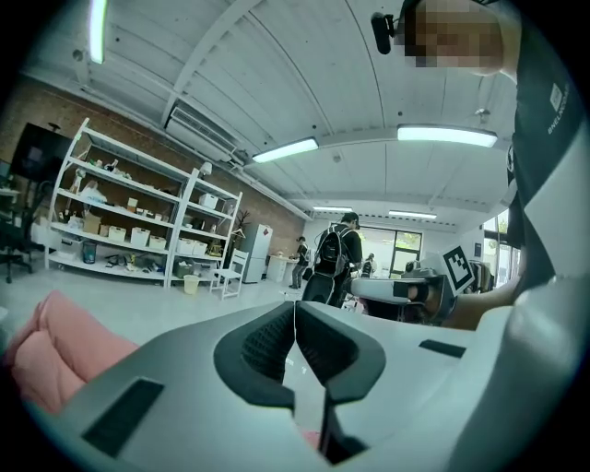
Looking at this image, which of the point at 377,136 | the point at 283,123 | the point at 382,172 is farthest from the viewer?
the point at 382,172

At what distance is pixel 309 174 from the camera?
357.8 cm

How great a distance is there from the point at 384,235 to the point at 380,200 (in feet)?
6.573

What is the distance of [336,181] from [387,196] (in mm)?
1514

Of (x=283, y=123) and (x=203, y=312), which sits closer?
(x=203, y=312)

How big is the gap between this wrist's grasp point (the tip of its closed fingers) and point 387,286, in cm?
12.0

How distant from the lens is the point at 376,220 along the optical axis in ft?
16.825

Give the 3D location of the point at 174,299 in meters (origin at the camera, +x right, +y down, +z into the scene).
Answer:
(-1.934, 1.071, 1.701)

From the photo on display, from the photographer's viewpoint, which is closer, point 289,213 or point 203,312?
point 203,312

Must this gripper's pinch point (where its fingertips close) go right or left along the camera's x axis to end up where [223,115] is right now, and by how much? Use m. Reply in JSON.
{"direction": "left", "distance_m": 1.316}

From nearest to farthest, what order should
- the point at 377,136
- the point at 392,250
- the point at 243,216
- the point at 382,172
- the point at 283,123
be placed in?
the point at 377,136 < the point at 283,123 < the point at 382,172 < the point at 243,216 < the point at 392,250

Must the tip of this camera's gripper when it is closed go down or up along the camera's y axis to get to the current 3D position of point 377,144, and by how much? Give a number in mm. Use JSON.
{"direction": "up", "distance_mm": 1361}

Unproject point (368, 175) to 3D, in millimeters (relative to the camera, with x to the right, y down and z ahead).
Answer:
(1704, -1334, 2927)

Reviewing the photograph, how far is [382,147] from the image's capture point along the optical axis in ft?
6.540

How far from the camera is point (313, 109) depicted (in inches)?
64.53

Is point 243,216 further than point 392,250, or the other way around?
point 392,250

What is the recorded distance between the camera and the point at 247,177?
3578 millimetres

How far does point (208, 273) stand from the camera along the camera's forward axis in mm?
2642

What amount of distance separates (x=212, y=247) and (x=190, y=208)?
3.276 feet

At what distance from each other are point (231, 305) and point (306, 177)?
11.745 feet

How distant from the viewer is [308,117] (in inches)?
71.55

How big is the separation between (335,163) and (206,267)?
356.8cm

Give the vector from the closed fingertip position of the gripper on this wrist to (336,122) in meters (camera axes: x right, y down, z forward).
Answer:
(0.630, -1.753, 1.665)

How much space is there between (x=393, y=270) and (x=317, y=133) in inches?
202.69

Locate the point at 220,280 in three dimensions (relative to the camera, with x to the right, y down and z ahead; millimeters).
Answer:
(-1872, 1213, 3167)

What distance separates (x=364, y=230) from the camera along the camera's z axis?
5304 mm

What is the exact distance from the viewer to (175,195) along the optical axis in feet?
7.844
